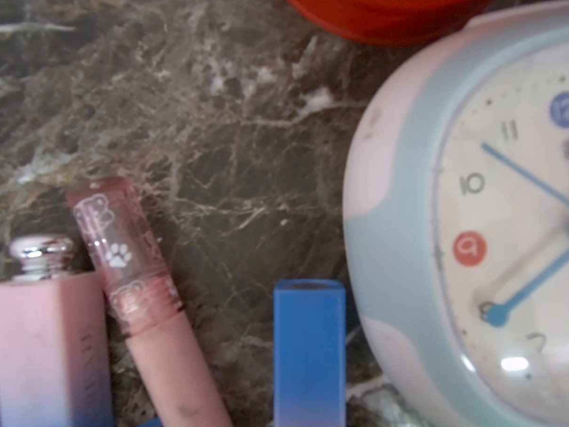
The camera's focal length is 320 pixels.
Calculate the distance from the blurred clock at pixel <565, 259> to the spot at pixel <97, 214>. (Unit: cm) about 11.9 cm
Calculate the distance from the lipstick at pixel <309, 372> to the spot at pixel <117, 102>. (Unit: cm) about 9.7 cm
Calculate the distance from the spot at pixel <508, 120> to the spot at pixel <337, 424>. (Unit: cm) about 7.9 cm
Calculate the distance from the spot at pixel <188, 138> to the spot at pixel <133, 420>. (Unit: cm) about 8.8 cm
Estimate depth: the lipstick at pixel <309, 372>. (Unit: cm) about 7.9 cm
